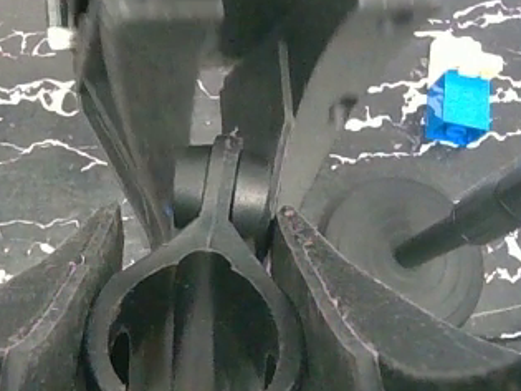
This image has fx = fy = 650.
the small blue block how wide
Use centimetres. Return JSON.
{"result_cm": 3.9}
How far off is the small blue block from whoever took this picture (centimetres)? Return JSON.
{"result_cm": 42.5}
